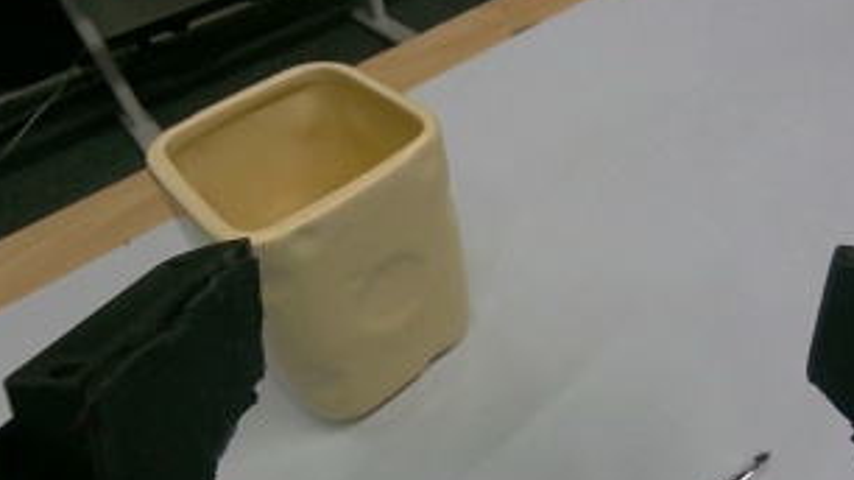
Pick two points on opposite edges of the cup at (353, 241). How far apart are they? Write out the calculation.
Real size ≈ 12.7 cm
Edge pixels: (256, 87), (429, 361)
Size in the image = √((429 - 256)² + (361 - 87)²) = 324 px
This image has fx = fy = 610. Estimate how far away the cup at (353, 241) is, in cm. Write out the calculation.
Distance from the camera = focal length × real size / size in the image = 610 × 12.7 / 324 = 23.9 cm
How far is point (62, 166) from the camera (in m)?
1.547
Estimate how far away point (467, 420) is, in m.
0.247
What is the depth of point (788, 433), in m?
0.232
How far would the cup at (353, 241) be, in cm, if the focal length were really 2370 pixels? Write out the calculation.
Distance from the camera = focal length × real size / size in the image = 2370 × 12.7 / 324 = 92.9 cm
